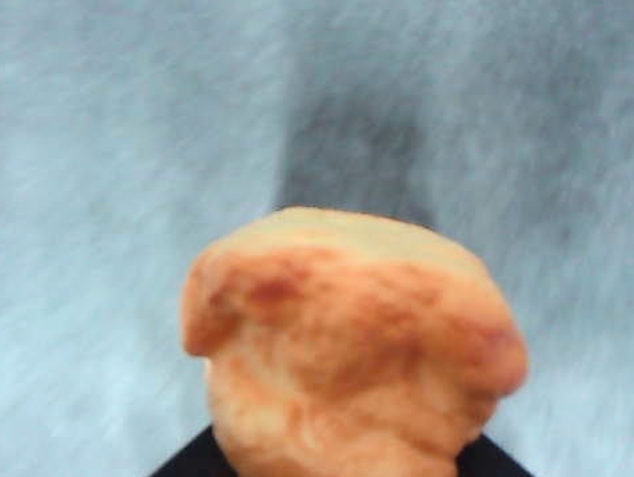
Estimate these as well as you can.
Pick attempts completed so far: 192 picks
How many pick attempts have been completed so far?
So far, 192 picks have been completed.
Is the bread @ (353,393) further back in the scene than the spot at (260,215)?
nope
Which sits closer to the camera, the spot at (287,434) or the spot at (518,229), in this frame?
spot at (287,434)
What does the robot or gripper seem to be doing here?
It seems to be holding or picking up a lumpy, golden-brown item above a pale surface.
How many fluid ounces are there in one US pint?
There are 16 US fluid ounces in one US pint.
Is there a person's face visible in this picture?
No, there isn't.
From where this photo was taken, how far away is the spot at (23,165)? Use metres.
0.14
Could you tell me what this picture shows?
A lumpy, golden-brown object that looks like a baked good sits between two dark gripper tips, with a blurry pale blue-grey surface and a soft shadow behind it.
